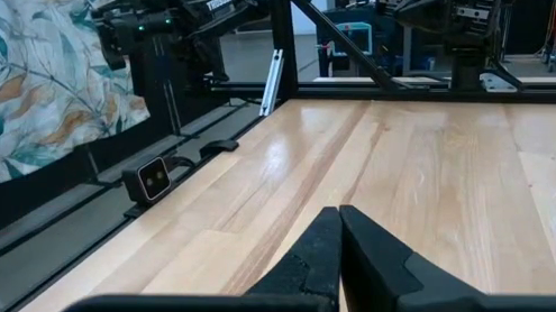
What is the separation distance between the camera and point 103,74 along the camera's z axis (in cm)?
247.5

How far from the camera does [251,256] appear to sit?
0.345 m

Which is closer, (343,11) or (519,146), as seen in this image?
(519,146)

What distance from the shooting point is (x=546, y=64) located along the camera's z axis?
366.7cm

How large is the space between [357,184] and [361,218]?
35.4 centimetres

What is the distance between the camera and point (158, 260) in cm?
35.6

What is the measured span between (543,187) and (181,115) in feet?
10.332

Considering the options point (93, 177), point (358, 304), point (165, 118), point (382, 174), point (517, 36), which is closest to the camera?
point (358, 304)

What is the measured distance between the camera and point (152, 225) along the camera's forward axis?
0.415 m

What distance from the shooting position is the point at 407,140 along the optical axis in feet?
1.761

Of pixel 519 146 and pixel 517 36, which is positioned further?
pixel 517 36

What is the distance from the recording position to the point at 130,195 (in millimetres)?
446

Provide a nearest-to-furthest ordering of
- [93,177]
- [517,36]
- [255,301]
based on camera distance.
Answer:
1. [255,301]
2. [93,177]
3. [517,36]

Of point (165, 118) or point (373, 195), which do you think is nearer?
point (373, 195)

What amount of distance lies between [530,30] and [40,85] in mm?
4444

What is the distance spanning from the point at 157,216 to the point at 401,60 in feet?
8.842

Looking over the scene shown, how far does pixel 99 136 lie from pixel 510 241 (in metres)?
2.618

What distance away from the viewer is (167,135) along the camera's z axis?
3.200 metres

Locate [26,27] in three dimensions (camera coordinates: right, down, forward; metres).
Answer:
(-1.360, -0.697, 2.038)

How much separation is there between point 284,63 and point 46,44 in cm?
197.1

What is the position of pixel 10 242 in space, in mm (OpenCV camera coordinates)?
(-1408, 460, 1981)

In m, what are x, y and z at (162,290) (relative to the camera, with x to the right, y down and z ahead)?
(-0.100, 0.117, 0.319)

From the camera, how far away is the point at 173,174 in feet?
1.704
